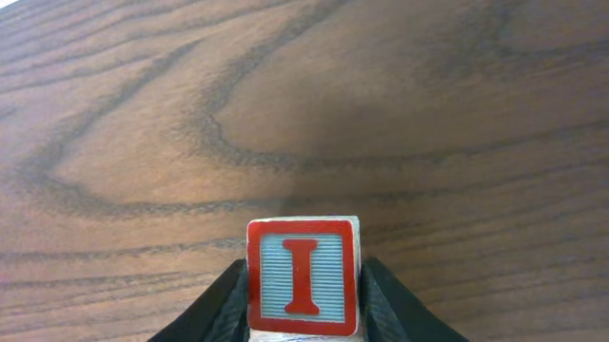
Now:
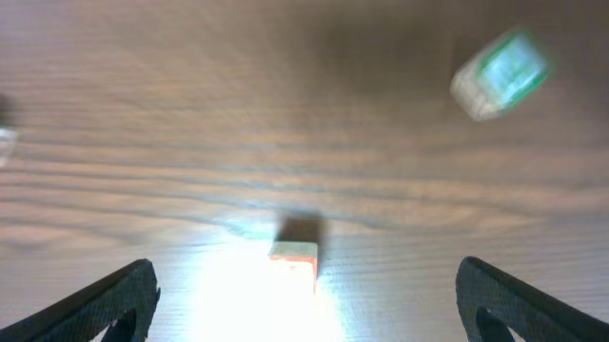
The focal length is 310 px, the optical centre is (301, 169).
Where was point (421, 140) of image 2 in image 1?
out of view
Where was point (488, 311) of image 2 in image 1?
on the gripper
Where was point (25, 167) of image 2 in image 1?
out of view
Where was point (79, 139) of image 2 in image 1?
out of view
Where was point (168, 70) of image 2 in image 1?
out of view
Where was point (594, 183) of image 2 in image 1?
out of view
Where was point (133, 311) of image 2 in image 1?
on the gripper
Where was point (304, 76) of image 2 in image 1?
out of view
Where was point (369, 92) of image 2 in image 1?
out of view
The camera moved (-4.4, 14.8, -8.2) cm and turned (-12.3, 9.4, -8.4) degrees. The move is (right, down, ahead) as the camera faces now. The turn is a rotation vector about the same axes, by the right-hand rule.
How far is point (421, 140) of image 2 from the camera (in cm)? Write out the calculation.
Match in image 1: out of view, so can't triangulate
Depth ≈ 20.1 cm
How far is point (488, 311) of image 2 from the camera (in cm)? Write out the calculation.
Match in image 1: it moves with the camera, so can't triangulate
Depth ≈ 7.5 cm
